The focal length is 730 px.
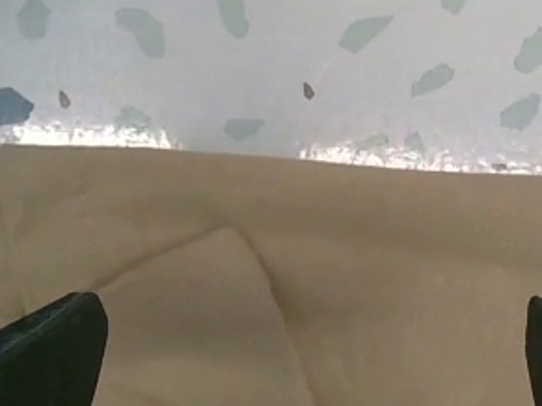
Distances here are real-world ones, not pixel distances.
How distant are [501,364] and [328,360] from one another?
0.055 m

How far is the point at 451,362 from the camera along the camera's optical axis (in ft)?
0.736

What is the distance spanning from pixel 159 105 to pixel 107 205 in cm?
3.4

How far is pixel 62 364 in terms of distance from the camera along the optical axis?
13.0cm

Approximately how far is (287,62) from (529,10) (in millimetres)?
79

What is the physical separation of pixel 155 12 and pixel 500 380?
15.6 cm

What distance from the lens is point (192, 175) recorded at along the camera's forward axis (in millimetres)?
222

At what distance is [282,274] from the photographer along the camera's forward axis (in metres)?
0.223

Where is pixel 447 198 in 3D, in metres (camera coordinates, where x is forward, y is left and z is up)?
(0.224, -0.056, 0.001)

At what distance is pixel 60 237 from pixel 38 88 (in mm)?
44

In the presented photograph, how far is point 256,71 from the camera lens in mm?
222

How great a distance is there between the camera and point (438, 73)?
223mm

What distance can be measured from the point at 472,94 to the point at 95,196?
0.391 ft

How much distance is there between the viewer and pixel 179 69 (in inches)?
8.73

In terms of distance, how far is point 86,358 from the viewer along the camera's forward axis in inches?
5.64

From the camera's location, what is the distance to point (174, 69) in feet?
0.728

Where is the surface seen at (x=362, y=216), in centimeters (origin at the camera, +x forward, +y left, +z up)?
(22.3, -2.8, -0.4)

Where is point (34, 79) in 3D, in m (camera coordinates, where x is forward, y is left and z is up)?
(0.221, 0.069, 0.036)
